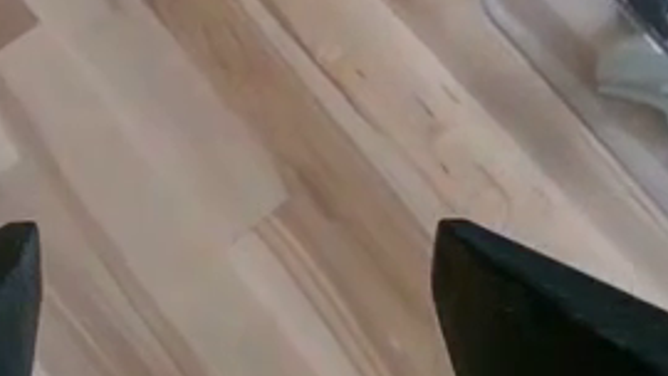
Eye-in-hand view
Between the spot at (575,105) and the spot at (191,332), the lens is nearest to the spot at (191,332).
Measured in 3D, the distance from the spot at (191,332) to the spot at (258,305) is 0.030 meters.
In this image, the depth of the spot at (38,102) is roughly 0.351 meters.
